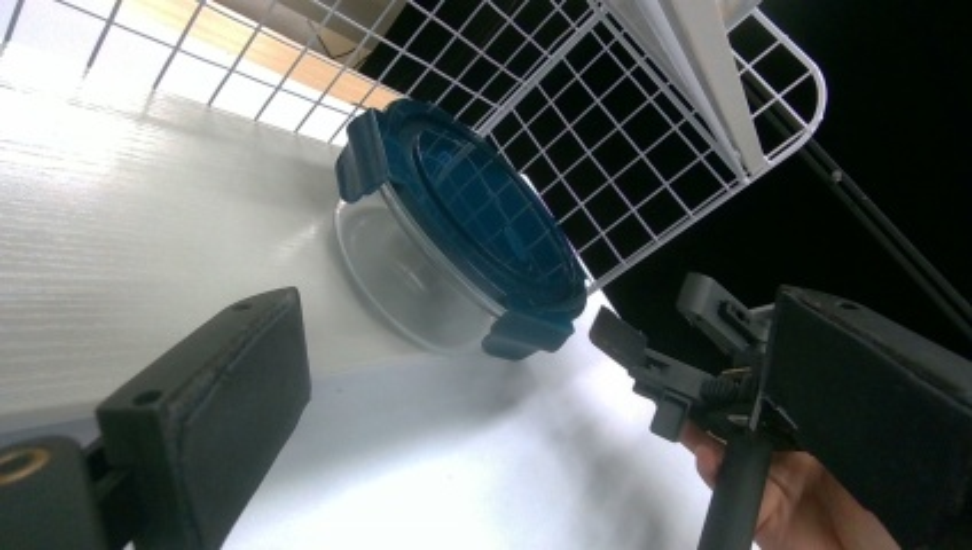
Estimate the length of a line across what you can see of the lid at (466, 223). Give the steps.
Real size ≈ 14.0 cm
Edge pixels: (362, 115), (570, 332)
Size in the image = √((570 - 362)² + (332 - 115)²) = 301 px
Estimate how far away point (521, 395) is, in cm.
33.2
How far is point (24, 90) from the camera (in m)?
0.185
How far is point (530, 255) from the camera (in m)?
0.289
